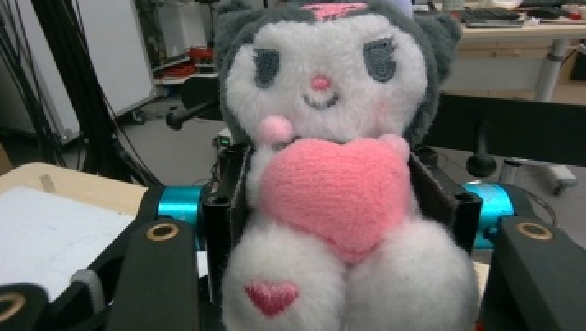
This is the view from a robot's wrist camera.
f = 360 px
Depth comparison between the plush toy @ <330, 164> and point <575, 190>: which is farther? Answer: point <575, 190>
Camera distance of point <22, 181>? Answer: 53.0 cm
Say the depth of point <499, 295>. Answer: 7.0 cm
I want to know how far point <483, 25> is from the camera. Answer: 114.1 cm
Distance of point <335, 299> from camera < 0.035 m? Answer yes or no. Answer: no
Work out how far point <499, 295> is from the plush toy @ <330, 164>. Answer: 4.2 cm
